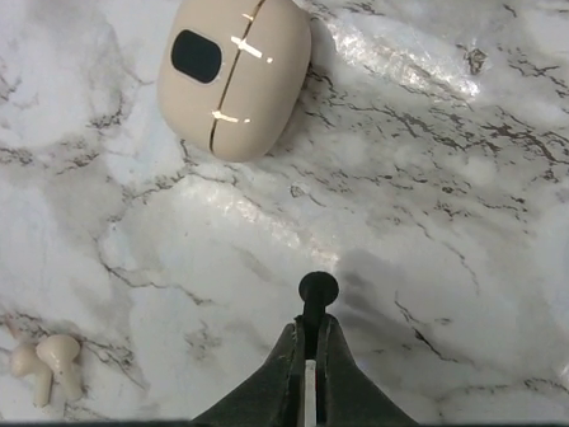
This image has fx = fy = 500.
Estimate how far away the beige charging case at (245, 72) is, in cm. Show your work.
Physical size ≈ 4.3 cm
Edge pixels: (168, 41), (298, 93)
Size in the image = sqrt((298 - 168)^2 + (93 - 41)^2) = 140 px
Depth = focal length * physical size / size in the image = 500 * 4.3 / 140 = 15.4 cm
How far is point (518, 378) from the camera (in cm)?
16.1
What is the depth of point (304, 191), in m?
0.172
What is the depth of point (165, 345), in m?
0.205
